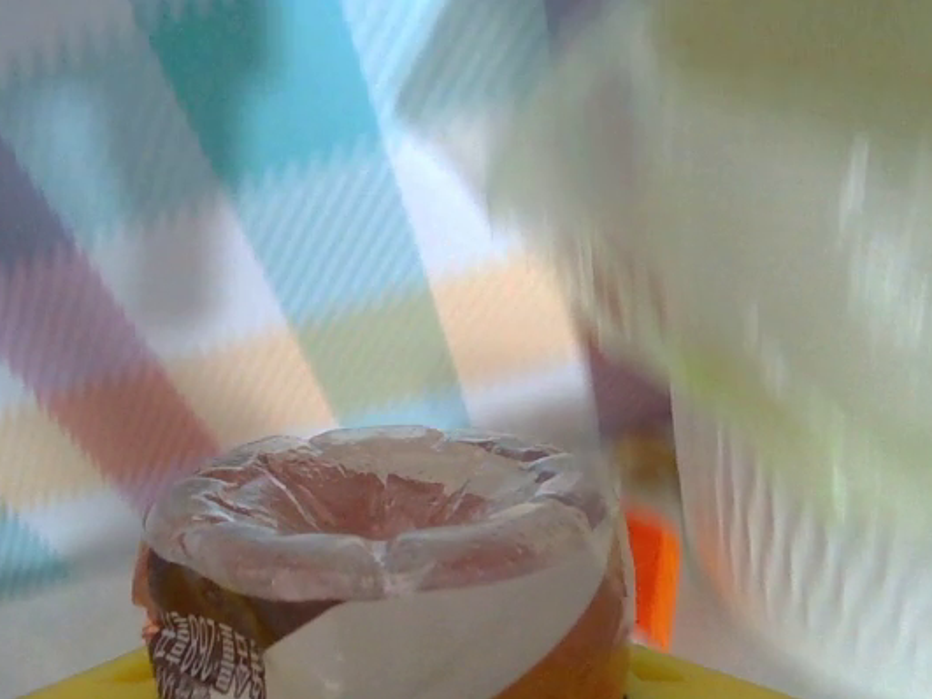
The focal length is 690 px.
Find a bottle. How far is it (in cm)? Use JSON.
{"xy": [378, 590], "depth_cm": 6.1}
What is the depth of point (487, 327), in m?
0.432
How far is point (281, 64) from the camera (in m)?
0.318
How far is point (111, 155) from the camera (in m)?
0.340
